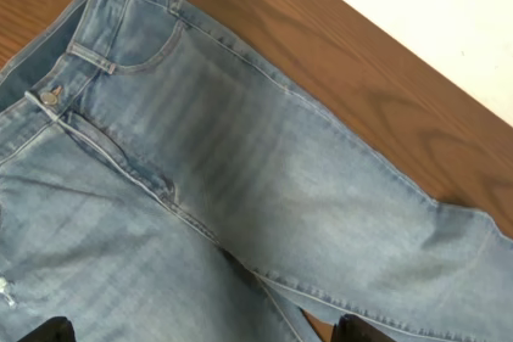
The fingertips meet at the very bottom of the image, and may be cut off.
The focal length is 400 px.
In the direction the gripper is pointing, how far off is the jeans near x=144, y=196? Approximately 30.5 centimetres.
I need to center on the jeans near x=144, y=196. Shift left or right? Left.
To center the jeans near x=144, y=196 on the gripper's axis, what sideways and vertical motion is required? Left 6.4 centimetres and down 11.1 centimetres.
